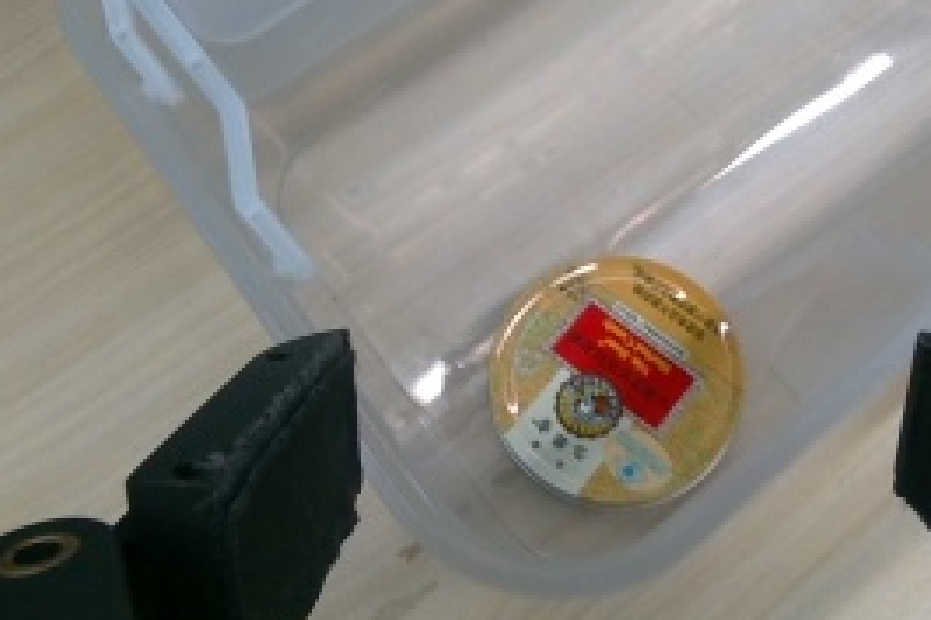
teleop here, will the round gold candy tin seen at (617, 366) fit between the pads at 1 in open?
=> Nope.
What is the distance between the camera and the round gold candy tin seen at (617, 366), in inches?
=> 8.3
